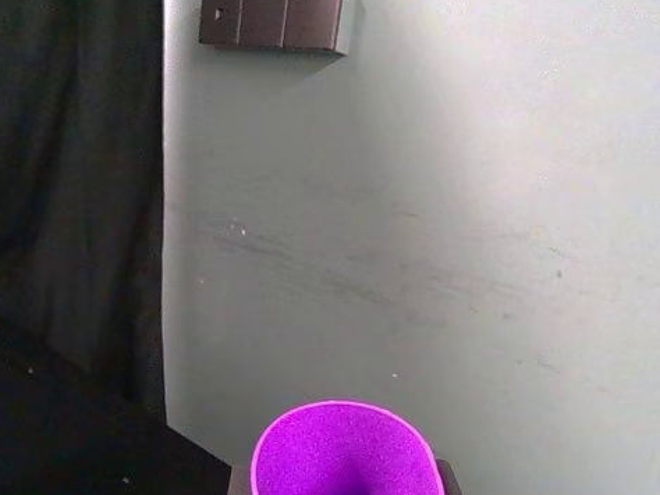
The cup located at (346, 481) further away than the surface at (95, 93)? no
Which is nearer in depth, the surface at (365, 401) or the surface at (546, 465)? the surface at (546, 465)
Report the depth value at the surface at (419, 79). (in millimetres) 740 mm
